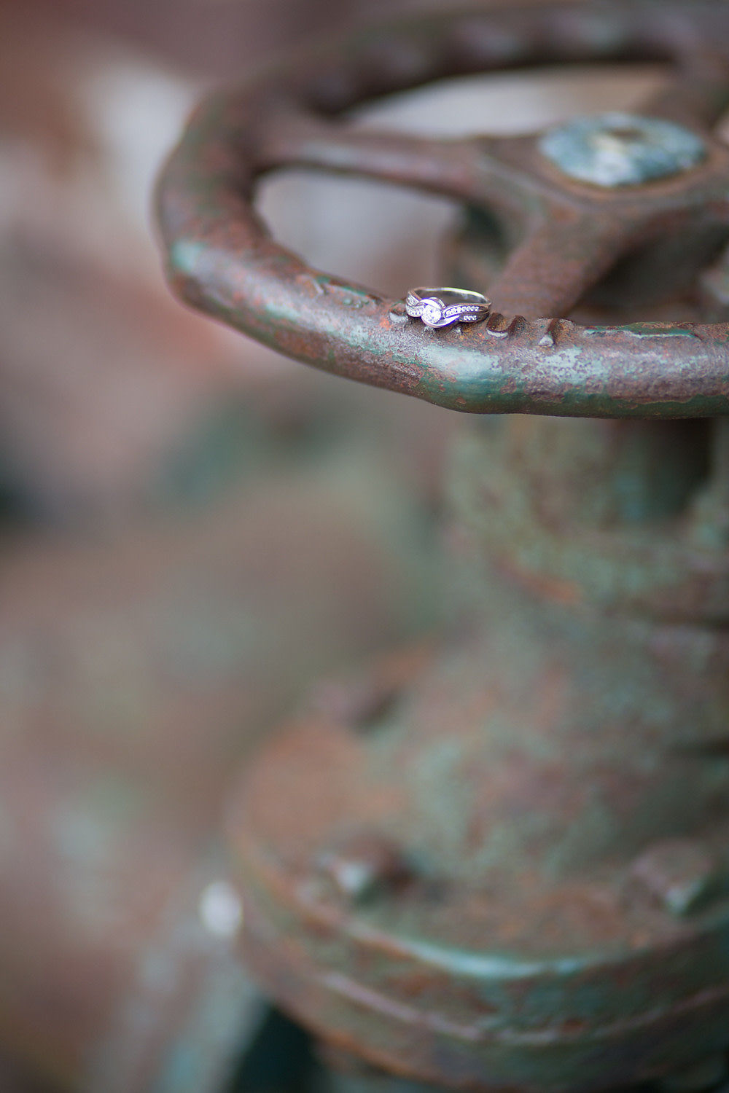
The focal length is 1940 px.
Question: How far from the camera would you say the silver ring setting at <446, 306> is? Reply in plain English.
Answer: The estimated depth of the silver ring setting at <446, 306> from the camera is 441 mm.

Question: Depth of the wheel spoke at <383, 155> from the viewer? Reply in plain English.
Answer: The estimated depth of the wheel spoke at <383, 155> from the camera is 543 mm.

Question: How far away from the viewer does point <458, 264> sit? Reply in plain English.
Answer: From where the picture was taken, point <458, 264> is about 555 mm away.

